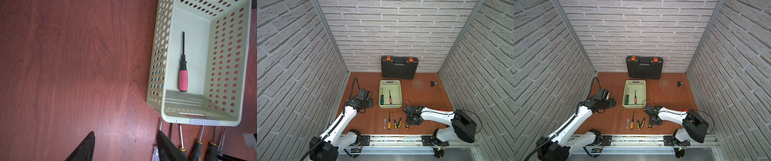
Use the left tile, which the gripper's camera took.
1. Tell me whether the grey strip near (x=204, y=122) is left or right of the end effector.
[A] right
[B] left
A
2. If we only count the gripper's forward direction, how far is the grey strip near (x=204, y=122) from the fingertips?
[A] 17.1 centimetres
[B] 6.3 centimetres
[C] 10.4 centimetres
B
